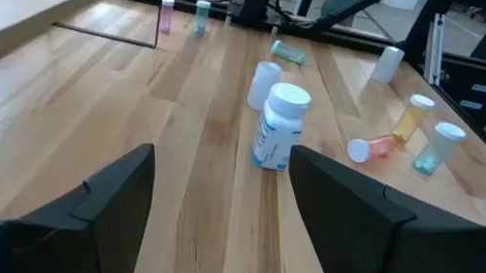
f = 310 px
Slicing the image top to bottom at a point between the white cap seen at <446, 128> and the white jar seen at <280, 127>, would the white cap seen at <446, 128> be in the left or right half? -> right
Would a robot be mistaken if it reported that the white cap seen at <446, 128> appears left of the white jar seen at <280, 127> in the camera image? -> yes
